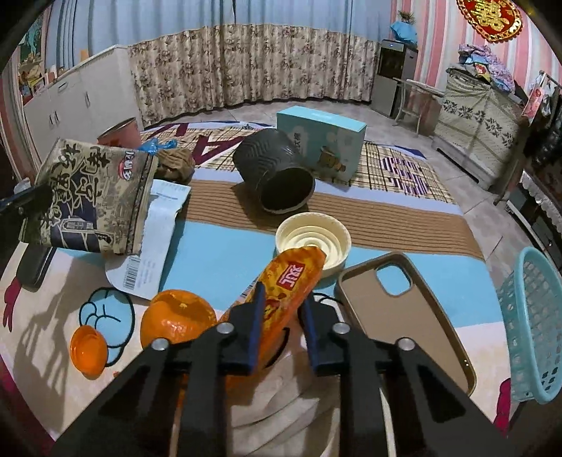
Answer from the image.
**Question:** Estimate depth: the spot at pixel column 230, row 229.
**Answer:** about 7.9 inches

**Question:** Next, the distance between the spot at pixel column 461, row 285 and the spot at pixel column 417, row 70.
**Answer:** about 115.7 inches

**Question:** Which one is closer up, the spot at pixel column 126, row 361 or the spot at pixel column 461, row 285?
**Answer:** the spot at pixel column 126, row 361

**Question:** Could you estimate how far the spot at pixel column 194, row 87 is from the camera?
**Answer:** about 66.8 inches

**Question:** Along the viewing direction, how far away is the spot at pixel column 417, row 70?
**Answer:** about 66.9 inches

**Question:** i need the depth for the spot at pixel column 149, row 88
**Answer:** about 57.5 inches

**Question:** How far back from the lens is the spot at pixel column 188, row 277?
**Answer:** about 6.5 inches

